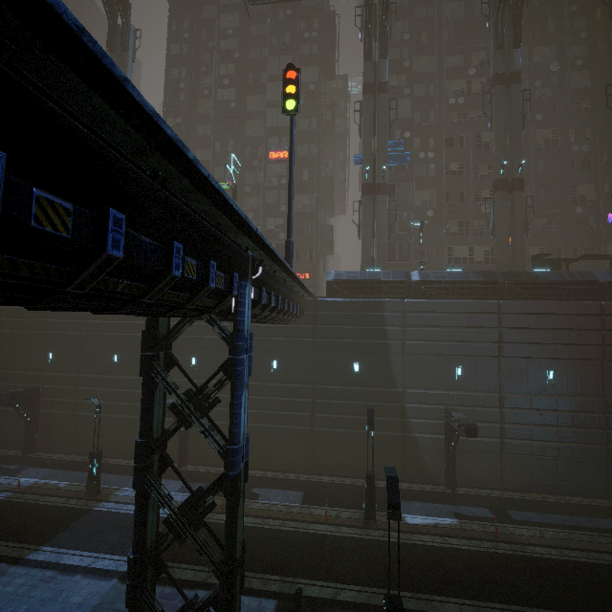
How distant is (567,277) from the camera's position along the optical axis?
20.2m

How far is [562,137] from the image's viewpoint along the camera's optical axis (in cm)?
3083

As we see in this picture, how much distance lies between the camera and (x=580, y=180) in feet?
99.5

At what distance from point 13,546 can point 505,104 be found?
41.4m

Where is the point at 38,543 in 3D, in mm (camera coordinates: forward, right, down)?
(13656, -11928, 10605)

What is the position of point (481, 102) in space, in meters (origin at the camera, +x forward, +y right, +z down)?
(32.06, 18.39, -21.29)

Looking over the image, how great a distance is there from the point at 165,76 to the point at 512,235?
39944 mm

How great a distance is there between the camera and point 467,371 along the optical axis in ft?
65.7

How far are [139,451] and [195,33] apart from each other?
4677cm

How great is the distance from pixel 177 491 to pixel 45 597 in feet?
24.2

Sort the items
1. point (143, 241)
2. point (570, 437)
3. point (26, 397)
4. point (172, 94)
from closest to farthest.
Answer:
point (143, 241) → point (570, 437) → point (26, 397) → point (172, 94)

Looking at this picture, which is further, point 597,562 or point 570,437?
point 570,437

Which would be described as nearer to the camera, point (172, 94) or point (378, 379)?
point (378, 379)

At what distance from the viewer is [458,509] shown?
17047 mm

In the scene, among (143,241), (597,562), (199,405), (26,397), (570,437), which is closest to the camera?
(143,241)

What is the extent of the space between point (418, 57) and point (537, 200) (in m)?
20.0

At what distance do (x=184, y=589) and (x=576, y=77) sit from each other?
5061 cm

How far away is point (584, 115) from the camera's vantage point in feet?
101

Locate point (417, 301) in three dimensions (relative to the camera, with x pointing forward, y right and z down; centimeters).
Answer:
(2052, 747, -29)

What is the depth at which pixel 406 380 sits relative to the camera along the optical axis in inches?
805

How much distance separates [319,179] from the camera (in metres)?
34.8

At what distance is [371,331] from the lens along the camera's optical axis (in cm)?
2075
